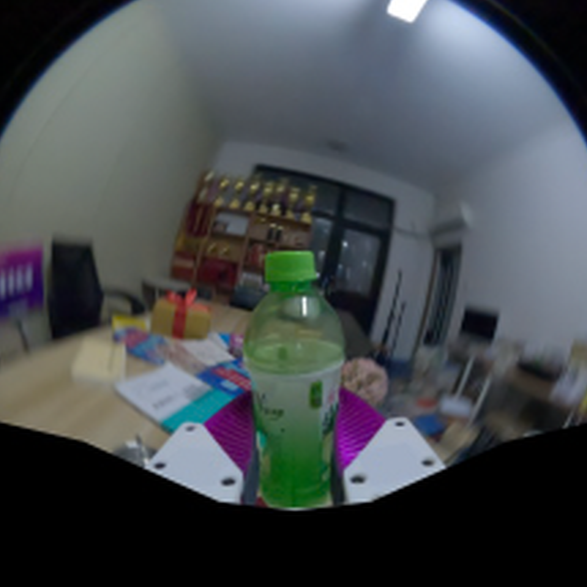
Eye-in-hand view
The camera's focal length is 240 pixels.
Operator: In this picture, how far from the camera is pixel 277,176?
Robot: 3291 millimeters
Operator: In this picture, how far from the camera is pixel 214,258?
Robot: 3112 millimeters
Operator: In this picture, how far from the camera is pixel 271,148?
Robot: 3251 millimeters
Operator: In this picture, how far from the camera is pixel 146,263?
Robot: 2362 millimeters
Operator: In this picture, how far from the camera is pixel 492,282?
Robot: 1942 millimeters
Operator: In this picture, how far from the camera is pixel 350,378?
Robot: 447 millimeters
